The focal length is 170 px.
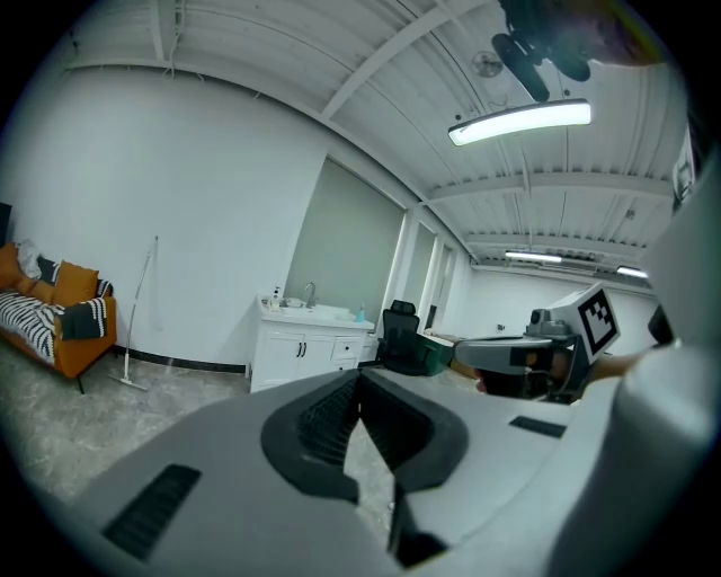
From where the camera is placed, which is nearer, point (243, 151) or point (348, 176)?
point (243, 151)

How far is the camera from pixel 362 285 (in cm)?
237.6

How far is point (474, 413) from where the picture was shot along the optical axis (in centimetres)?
5.2

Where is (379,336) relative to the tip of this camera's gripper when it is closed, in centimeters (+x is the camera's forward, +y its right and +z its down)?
(254.2, 29.9, 71.9)

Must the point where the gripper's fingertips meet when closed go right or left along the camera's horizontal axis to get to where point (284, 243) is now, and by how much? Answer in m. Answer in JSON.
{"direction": "left", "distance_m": 0.719}

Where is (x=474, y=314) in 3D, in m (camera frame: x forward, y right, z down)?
(4.279, 3.271, 0.763)

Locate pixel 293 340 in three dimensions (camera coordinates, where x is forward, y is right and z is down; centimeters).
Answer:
(120.0, -49.9, 39.7)

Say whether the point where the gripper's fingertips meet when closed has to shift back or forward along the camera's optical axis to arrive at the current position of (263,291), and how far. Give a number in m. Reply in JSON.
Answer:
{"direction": "forward", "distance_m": 1.337}

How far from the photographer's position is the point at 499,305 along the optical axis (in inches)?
152.08

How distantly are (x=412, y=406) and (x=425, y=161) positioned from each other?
2588 millimetres

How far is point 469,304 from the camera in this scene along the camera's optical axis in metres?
4.433

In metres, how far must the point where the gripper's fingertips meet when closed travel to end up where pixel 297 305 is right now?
1.545

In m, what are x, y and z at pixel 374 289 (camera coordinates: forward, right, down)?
(2.526, 0.219, 0.013)

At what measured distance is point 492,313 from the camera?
395.4 centimetres

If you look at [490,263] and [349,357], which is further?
[490,263]

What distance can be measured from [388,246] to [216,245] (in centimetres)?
216.1

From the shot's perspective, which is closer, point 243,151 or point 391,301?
point 243,151

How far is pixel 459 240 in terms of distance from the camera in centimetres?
365.4

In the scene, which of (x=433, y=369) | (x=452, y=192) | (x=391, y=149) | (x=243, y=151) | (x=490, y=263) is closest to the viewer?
(x=243, y=151)

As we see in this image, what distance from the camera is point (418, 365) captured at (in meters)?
1.692

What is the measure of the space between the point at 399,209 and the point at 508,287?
12.555ft

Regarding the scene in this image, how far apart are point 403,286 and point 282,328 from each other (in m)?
1.985

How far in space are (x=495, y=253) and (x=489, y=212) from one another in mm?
2005

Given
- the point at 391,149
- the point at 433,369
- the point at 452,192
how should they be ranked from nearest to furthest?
the point at 391,149 → the point at 452,192 → the point at 433,369

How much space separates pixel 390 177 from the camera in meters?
2.132

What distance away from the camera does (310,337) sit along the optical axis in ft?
4.195

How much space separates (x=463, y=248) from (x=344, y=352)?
397.7 cm
